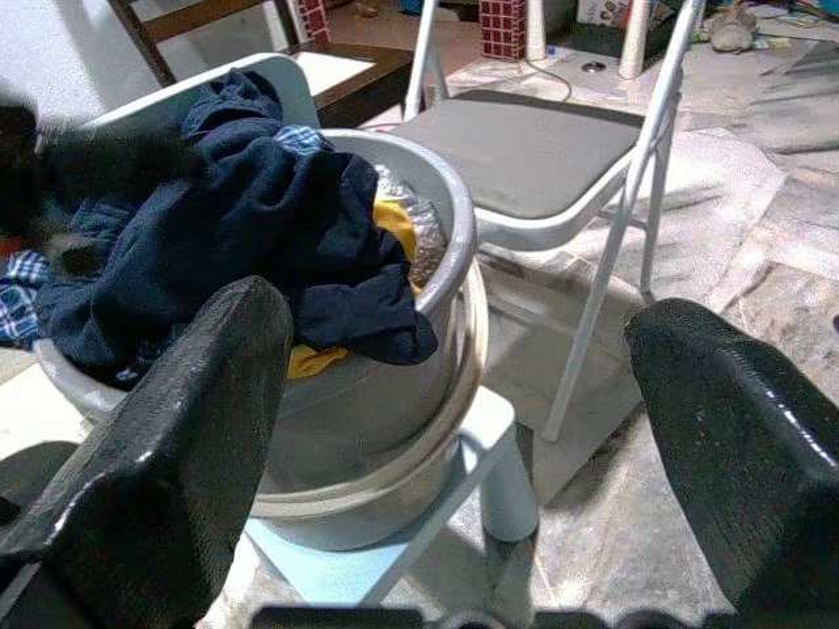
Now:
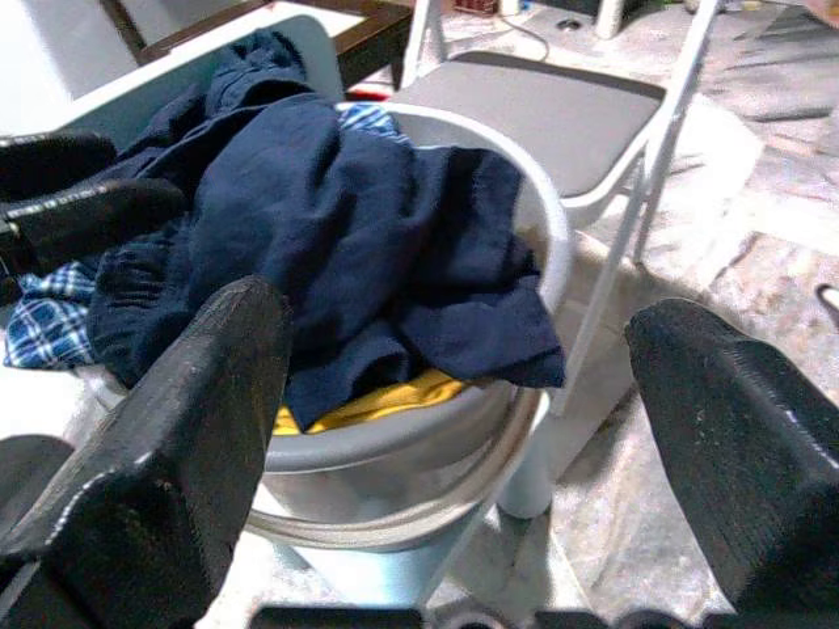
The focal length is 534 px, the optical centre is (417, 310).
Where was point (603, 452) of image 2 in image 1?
[596, 480]
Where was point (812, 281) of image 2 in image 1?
[830, 311]
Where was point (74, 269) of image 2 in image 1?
[38, 260]
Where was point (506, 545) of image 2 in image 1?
[489, 569]
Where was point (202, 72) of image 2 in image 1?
[182, 106]
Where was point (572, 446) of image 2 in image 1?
[564, 472]
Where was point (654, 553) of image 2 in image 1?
[642, 585]
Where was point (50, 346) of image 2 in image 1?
[14, 324]
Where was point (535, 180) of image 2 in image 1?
[451, 190]
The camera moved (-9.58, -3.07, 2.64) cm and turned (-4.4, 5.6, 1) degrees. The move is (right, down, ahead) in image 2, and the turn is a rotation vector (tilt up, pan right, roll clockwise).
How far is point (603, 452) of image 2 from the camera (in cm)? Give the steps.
Same point in image 1: (596, 480)
Lens distortion: small
Corrected for the turn = (596, 480) rotated by (4.4, -5.6, -1) degrees = (539, 429)
Parallax in x = 539 − 603 = -64 px
Pixels from centre = 539 − 417 = 122 px
Depth = (focal length × move right − pixels from centre × move ahead) / parallax = (534 × (-9.58) − 122 × 2.64) / (-64) = (-5115.72 − 322.08) / (-64) = -5437.8 / (-64) = 85.0 cm
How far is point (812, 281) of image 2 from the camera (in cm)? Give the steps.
Same point in image 1: (830, 311)
Lens distortion: small
Corrected for the turn = (830, 311) rotated by (4.4, -5.6, -1) degrees = (753, 265)
Parallax in x = 753 − 812 = -59 px
Pixels from centre = 753 − 417 = 336 px
Depth = (focal length × move right − pixels from centre × move ahead) / parallax = (534 × (-9.58) − 336 × 2.64) / (-59) = (-5115.72 − 887.04) / (-59) = -6002.76 / (-59) = 101.7 cm
